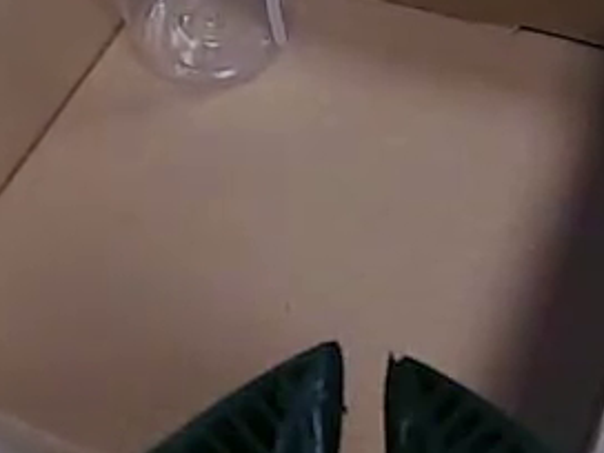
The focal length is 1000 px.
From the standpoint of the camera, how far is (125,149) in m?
0.268

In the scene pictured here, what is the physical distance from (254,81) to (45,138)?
57 millimetres

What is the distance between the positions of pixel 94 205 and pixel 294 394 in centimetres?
13.9

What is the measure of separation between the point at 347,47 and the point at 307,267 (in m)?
0.071

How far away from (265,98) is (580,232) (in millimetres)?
92

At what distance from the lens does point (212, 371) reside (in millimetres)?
226

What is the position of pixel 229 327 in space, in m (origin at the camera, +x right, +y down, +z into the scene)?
(-0.016, 0.023, 0.232)

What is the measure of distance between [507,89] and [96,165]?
108 mm

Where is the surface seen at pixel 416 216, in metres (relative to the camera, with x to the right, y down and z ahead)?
(0.027, -0.002, 0.240)

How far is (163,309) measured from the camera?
0.238m

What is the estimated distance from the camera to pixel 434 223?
9.37 inches

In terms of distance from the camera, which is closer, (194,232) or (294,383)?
(294,383)

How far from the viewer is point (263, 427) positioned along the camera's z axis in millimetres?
126

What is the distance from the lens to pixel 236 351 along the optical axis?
22.8 centimetres

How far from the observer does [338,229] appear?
0.794 feet

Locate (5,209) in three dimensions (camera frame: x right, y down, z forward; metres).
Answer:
(-0.074, -0.004, 0.263)

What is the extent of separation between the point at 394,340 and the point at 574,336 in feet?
0.131

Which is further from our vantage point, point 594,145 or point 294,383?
point 594,145

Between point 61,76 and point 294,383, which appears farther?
point 61,76

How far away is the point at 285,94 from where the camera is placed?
27.0cm

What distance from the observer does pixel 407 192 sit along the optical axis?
24.5cm
